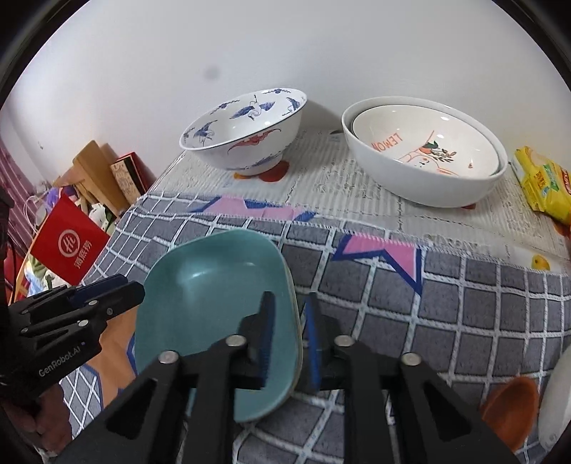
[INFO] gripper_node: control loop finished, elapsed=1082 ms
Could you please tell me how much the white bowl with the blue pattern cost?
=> I'm sorry, but the photo doesn't show what the bowl cost.
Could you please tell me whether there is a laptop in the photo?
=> No, there isn't.
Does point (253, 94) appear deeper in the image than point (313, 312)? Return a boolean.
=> True
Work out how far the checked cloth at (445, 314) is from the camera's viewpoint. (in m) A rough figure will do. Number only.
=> 0.13
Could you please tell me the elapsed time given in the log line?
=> 1082 ms
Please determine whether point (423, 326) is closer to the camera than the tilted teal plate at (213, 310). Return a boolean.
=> True
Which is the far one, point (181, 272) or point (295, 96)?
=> point (295, 96)
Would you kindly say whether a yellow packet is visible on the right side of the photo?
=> Yes, it is.
